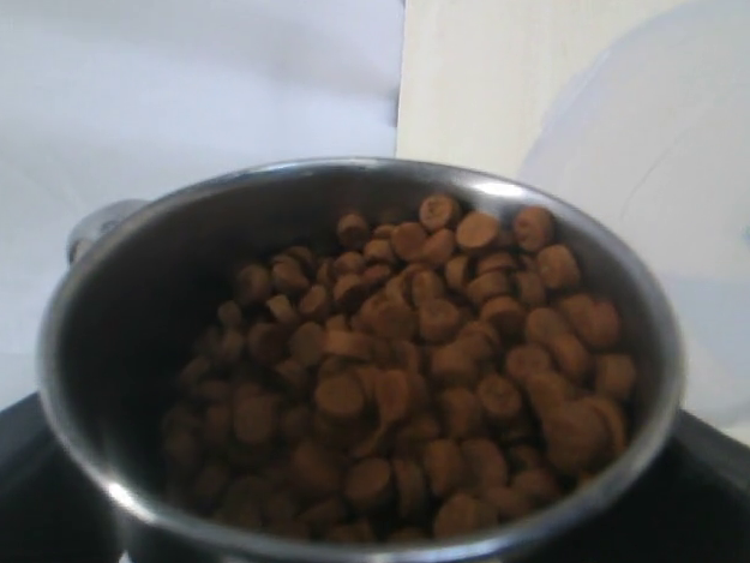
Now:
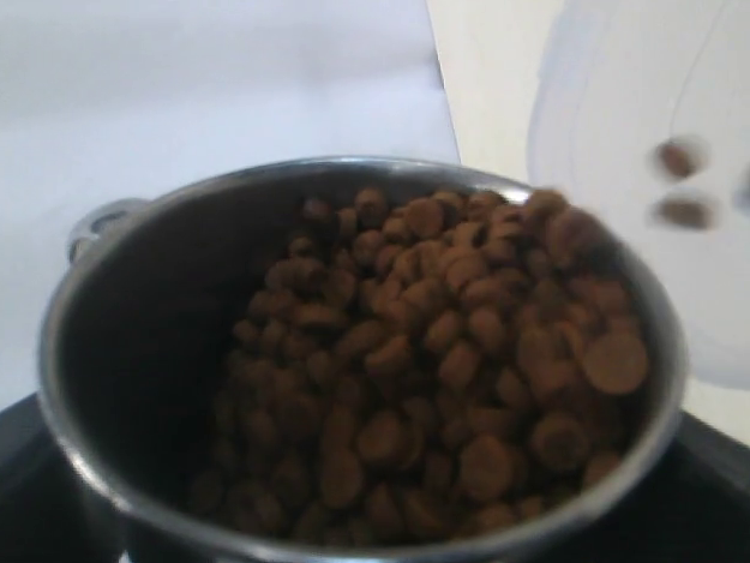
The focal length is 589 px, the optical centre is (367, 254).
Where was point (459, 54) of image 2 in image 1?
[419, 101]
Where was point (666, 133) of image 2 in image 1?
hidden
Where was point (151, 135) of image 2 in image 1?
[100, 69]
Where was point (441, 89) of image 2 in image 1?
[393, 127]
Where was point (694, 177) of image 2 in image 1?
hidden
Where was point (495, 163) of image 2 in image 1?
hidden
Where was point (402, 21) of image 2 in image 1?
[376, 53]
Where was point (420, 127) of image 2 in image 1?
[365, 155]
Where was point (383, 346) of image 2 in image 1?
moved
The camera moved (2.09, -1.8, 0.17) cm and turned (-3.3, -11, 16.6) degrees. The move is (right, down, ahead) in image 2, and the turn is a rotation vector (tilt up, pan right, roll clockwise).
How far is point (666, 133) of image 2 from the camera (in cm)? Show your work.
Match in image 1: hidden, so can't triangulate
Depth by eye ≈ 30.6 cm
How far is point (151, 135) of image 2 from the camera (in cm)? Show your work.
Match in image 1: (100, 69)
Lens distortion: small
Corrected for the turn = (100, 69) rotated by (3.3, 11, -16.6) degrees = (180, 110)
Shift in x = 180 - 151 = 29 px
Pixels from centre = 180 - 367 = -187 px
Depth = (focal length × move right - pixels from centre × move ahead) / shift = (589 × 2.09 - (-187) × 0.17) / 29 = (1231.01 - (-31.79)) / 29 = 1262.8 / 29 = 43.5 cm
